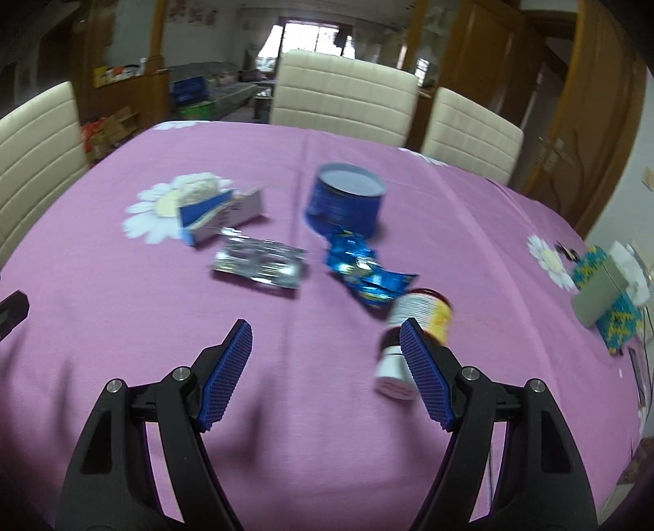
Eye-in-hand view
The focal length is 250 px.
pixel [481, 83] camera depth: 1.259 metres
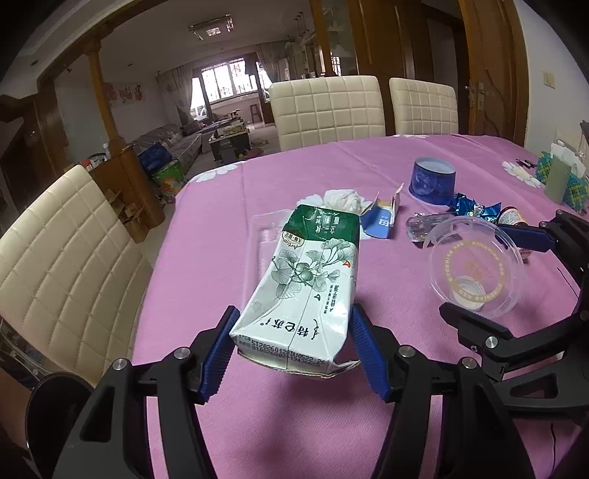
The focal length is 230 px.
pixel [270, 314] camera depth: 0.106 metres
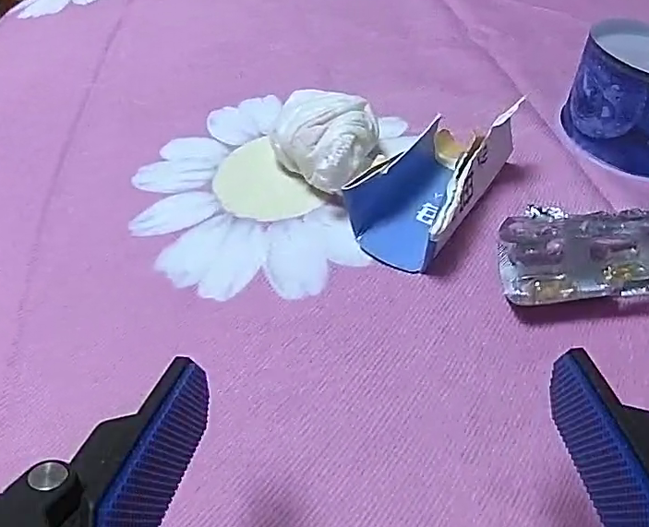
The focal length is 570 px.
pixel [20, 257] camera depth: 0.225 metres
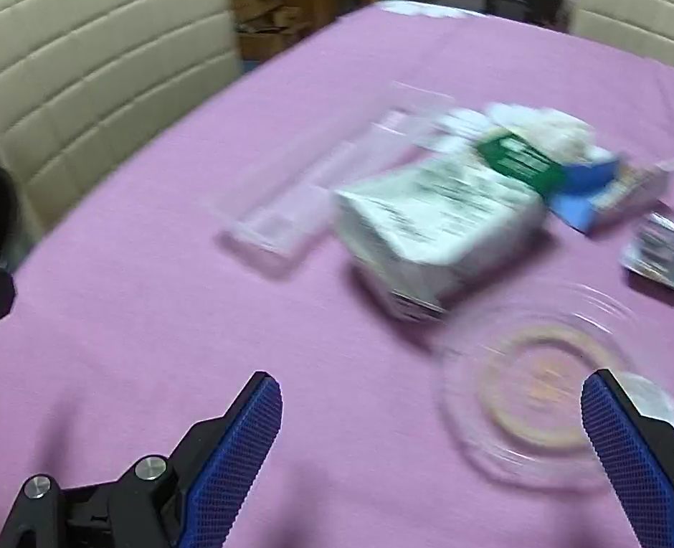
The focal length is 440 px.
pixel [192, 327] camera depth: 0.197 metres
